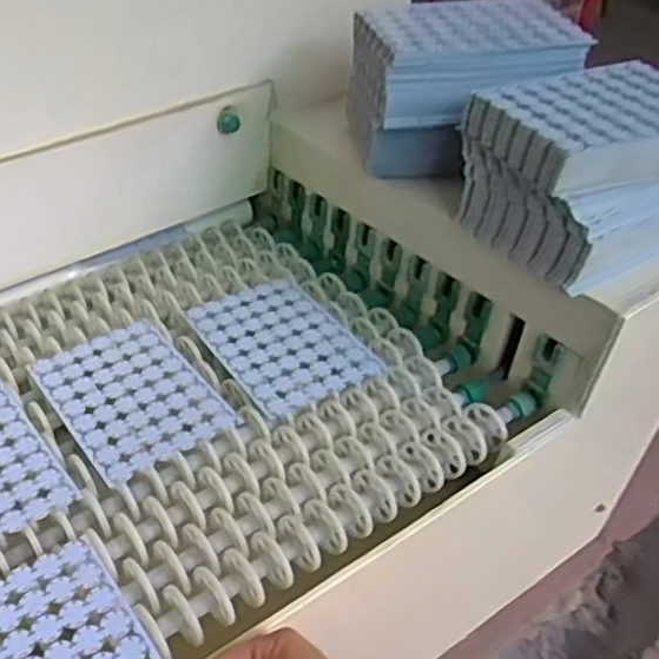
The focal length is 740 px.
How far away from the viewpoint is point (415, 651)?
866 millimetres

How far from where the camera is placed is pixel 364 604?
0.871 meters

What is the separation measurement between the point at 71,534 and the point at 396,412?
0.895ft

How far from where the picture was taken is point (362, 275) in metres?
0.763

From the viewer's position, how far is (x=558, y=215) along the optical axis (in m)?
0.556

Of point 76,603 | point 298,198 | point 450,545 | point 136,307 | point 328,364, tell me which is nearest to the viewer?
point 76,603

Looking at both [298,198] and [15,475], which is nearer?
[15,475]

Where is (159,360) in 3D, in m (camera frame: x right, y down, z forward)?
(-0.145, 0.026, 0.613)

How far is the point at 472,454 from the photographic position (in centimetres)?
59.5

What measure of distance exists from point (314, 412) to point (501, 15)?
0.384 metres

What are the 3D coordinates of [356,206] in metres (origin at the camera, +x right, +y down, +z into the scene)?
(0.023, -0.116, 0.728)

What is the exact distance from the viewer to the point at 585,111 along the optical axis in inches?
22.77

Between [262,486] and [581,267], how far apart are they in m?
0.278

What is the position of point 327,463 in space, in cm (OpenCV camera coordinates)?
(-0.3, 10.3, 56.1)

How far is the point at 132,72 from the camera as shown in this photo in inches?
28.41

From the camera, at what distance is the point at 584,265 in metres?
0.558

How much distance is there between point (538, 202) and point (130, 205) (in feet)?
1.261

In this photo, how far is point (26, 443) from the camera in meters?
0.527

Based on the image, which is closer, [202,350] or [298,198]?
[202,350]

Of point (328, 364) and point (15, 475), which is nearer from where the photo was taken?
point (15, 475)

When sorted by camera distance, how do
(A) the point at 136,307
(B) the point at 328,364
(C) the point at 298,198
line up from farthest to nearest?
1. (C) the point at 298,198
2. (A) the point at 136,307
3. (B) the point at 328,364

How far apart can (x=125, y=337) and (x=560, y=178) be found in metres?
0.363

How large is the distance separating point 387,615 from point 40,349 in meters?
0.520
